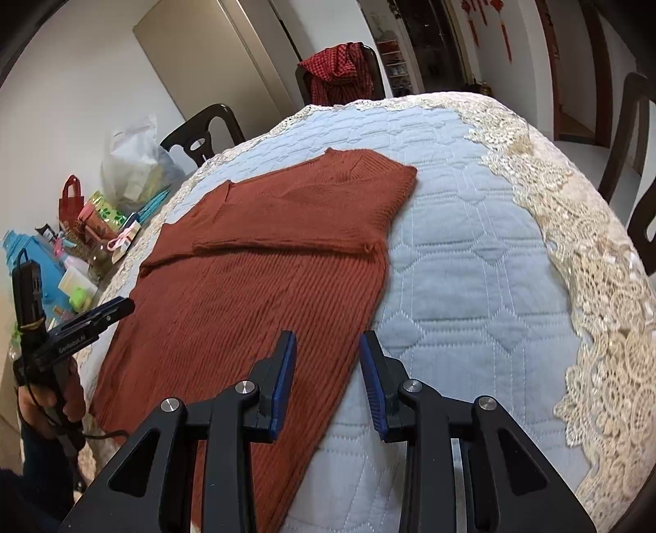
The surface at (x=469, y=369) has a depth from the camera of 0.107 m.
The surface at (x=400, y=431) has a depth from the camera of 0.065 m.
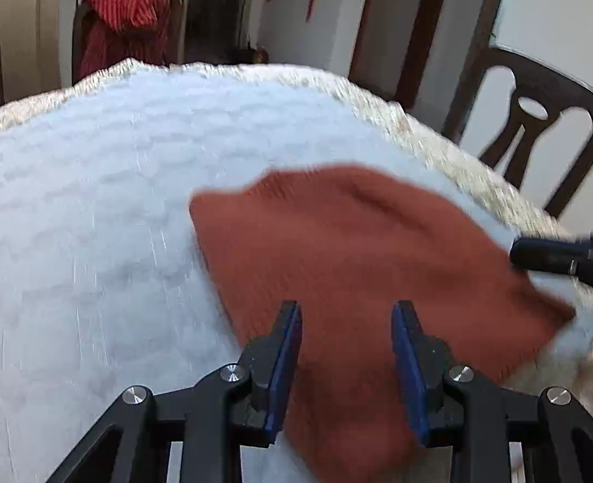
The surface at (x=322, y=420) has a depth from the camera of 0.109 m.
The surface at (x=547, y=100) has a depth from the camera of 0.527 m.
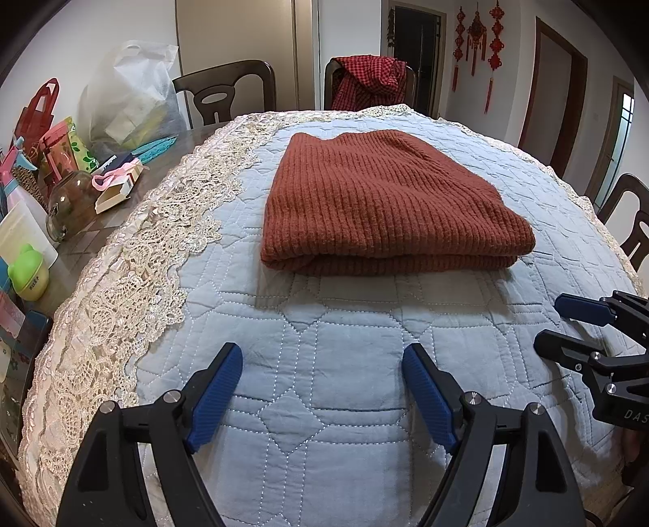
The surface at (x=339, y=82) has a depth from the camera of 0.825 m.
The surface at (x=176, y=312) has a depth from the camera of 0.133 m.
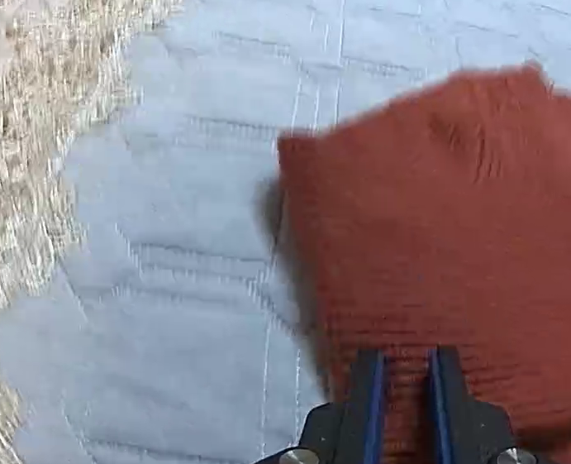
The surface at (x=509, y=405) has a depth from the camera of 0.117 m.
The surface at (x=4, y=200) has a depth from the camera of 0.169 m.
